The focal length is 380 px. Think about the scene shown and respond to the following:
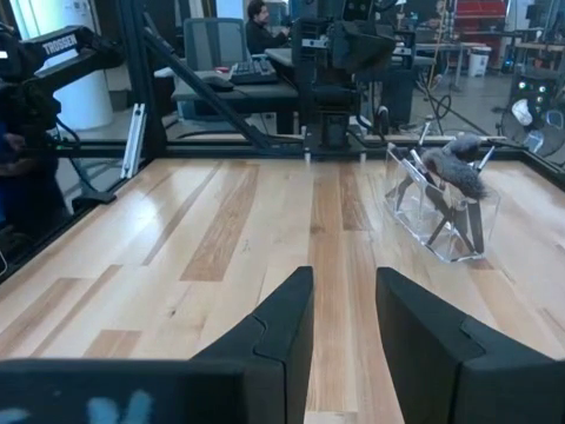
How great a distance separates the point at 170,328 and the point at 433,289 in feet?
0.83

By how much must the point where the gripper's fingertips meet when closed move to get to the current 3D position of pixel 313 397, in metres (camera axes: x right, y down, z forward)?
(0.004, 0.114, 0.161)

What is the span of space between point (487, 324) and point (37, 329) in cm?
39.8

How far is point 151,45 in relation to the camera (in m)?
0.68

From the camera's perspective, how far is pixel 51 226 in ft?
1.86

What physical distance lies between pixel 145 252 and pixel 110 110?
3865mm

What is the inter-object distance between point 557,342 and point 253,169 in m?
0.53

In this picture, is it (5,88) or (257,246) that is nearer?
(257,246)

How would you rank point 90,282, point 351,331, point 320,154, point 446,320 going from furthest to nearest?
point 320,154
point 90,282
point 351,331
point 446,320

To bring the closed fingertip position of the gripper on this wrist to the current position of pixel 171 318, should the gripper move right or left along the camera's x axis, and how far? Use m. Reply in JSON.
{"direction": "left", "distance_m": 0.118}

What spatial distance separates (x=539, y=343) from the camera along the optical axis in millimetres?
299

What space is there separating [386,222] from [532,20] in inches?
183.06

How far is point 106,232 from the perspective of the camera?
1.655ft

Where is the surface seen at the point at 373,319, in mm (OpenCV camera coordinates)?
(82, 97, 337)

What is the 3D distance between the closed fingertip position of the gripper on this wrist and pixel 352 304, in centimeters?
26.3

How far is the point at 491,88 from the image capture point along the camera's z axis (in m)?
4.28

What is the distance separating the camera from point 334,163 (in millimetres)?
718

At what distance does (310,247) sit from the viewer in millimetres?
452

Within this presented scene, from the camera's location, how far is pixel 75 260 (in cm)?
44.7

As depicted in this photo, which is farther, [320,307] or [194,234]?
[194,234]

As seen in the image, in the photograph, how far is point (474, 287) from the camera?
36.9cm

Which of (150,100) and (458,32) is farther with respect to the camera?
(458,32)

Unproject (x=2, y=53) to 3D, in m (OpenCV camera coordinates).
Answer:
(-0.501, -0.285, 0.715)

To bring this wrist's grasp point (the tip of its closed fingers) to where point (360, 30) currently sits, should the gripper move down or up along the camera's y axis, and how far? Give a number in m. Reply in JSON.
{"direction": "up", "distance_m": 0.255}

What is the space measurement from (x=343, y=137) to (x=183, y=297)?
18.30 inches

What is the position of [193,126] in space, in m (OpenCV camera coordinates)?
(-0.223, -0.216, 0.983)

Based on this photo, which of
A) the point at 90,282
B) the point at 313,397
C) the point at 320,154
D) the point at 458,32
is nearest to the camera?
the point at 313,397
